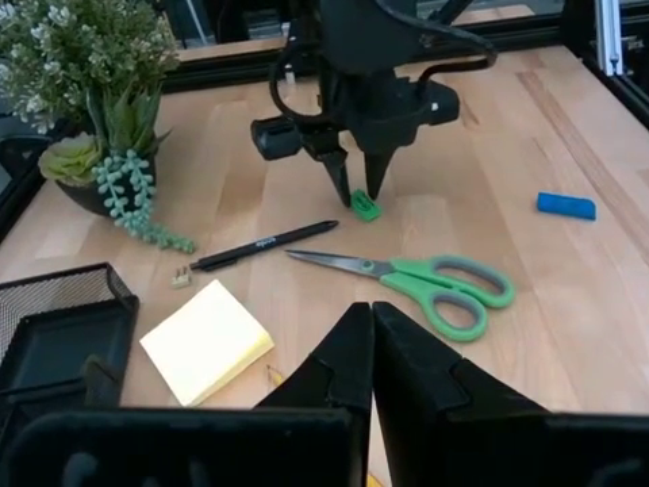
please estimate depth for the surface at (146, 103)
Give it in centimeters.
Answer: approximately 44.7 cm
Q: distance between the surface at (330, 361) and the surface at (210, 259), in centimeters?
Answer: approximately 34.9 cm
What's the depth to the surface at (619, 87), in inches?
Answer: approximately 20.9 in
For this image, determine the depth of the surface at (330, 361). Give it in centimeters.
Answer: approximately 7.2 cm
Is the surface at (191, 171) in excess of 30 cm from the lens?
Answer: yes
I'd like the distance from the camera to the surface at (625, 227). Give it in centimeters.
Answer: approximately 37.8 cm
